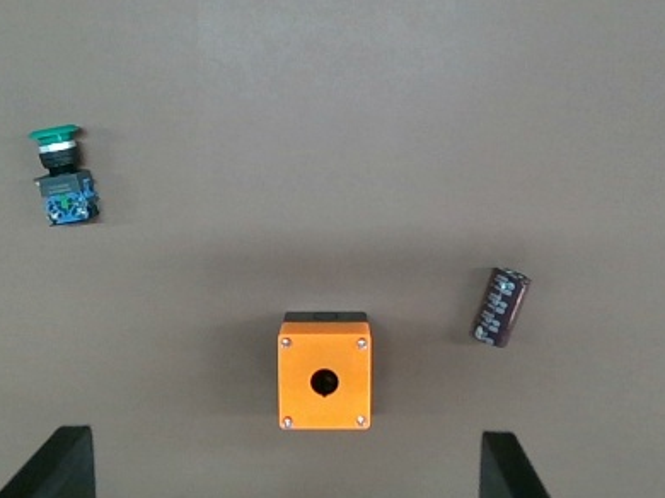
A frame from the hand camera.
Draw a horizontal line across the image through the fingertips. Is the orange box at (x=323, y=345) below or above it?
above
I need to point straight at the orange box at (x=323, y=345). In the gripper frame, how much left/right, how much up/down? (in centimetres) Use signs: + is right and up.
(0.3, -8.8)
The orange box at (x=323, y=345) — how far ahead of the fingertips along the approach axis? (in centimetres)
34.2
